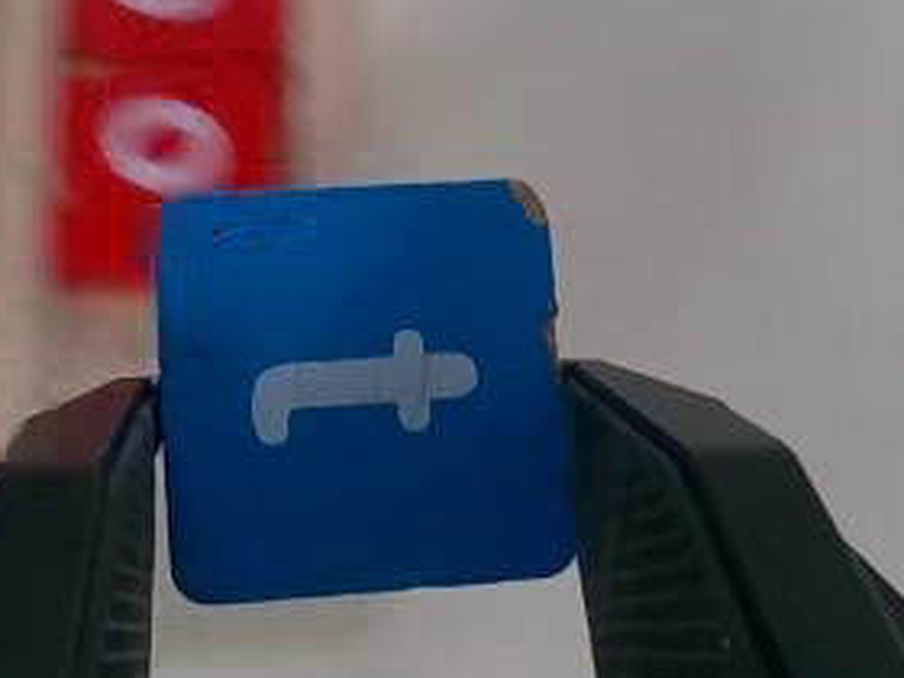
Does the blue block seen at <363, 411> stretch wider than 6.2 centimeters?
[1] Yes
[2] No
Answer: 2
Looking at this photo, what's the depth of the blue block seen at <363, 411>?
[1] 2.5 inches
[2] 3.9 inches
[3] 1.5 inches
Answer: 2
